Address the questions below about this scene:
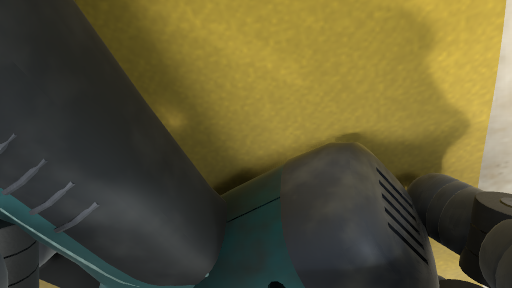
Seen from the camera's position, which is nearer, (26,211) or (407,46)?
(26,211)

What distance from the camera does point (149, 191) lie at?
110 millimetres

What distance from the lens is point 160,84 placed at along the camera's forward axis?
5.35 inches

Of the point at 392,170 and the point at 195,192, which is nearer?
the point at 195,192

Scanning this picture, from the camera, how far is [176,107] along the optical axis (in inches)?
5.57

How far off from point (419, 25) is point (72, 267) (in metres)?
0.125

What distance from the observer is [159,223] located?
0.373ft

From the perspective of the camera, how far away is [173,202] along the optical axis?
11.6 cm

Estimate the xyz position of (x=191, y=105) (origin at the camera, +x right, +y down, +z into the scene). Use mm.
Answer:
(-20, -12, 141)

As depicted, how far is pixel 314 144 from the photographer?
0.499 feet

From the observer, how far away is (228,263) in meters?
0.125

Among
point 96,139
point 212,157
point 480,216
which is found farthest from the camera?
point 212,157

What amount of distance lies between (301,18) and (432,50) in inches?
1.51

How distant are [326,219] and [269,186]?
0.084 feet

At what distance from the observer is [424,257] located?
0.127 m

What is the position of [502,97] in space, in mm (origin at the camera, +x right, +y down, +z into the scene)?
(75, -14, 139)

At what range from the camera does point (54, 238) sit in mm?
114

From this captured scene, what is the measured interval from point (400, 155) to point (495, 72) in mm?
40

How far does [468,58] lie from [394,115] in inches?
1.06

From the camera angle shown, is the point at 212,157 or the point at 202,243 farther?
the point at 212,157

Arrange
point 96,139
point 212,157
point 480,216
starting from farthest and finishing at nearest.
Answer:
1. point 212,157
2. point 480,216
3. point 96,139

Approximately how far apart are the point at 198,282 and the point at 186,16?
0.242 feet

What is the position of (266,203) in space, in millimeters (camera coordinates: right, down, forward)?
(3, 17, 129)
